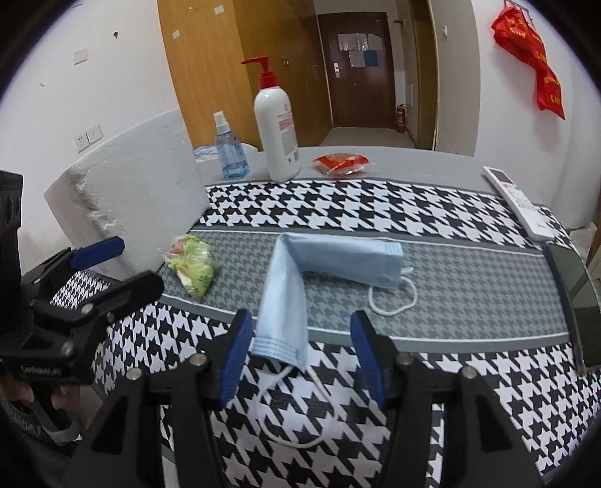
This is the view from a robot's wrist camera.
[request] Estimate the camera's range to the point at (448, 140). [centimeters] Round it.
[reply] 126 centimeters.
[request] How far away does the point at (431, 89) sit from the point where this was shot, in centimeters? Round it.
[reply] 168 centimeters.
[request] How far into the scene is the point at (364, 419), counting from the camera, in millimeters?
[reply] 108 millimeters.
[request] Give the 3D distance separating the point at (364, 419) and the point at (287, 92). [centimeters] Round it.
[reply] 207 centimeters.
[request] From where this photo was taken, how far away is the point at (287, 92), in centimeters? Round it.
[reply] 157 centimeters.
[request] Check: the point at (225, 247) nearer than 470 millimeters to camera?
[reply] Yes.
